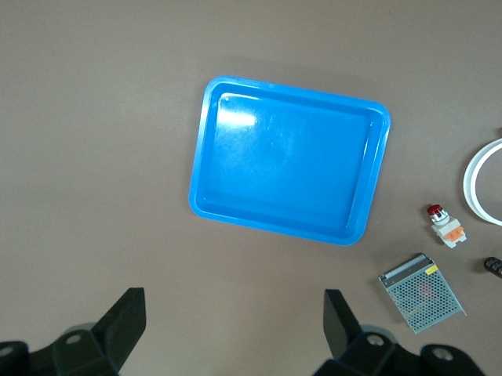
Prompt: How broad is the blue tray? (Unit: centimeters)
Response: 33.0

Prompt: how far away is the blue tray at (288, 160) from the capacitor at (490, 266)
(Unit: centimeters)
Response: 42.5

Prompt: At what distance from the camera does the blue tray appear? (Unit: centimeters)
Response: 57.7

